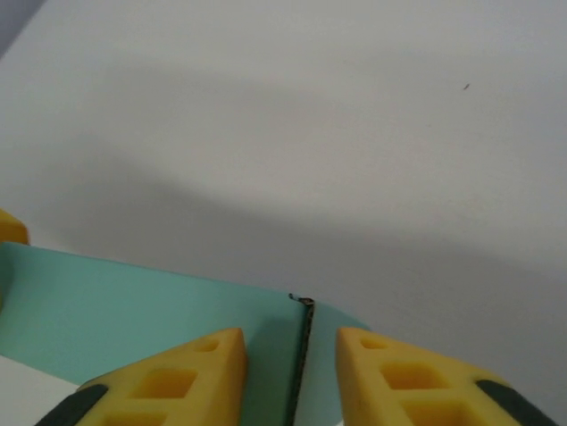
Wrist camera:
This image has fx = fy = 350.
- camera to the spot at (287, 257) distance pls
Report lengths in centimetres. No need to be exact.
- 21 centimetres.
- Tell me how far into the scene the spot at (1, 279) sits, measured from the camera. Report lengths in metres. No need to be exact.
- 0.14 metres.
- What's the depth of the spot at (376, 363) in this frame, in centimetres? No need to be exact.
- 7 centimetres.
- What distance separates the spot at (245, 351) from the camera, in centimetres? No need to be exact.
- 9 centimetres.
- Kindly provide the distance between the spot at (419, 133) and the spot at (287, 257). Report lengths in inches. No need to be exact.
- 4 inches.
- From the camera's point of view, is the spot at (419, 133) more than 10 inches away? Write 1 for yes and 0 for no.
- 0
